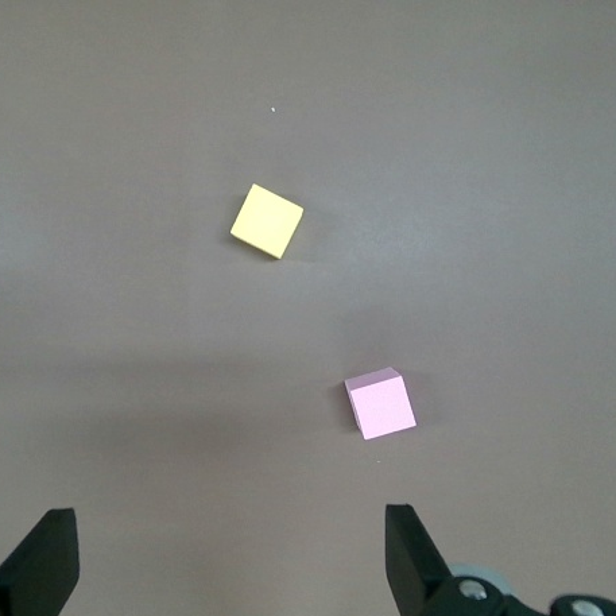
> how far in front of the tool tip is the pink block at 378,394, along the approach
16 inches
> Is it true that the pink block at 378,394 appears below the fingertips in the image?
No
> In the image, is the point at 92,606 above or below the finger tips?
Below
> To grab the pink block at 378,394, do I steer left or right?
Right
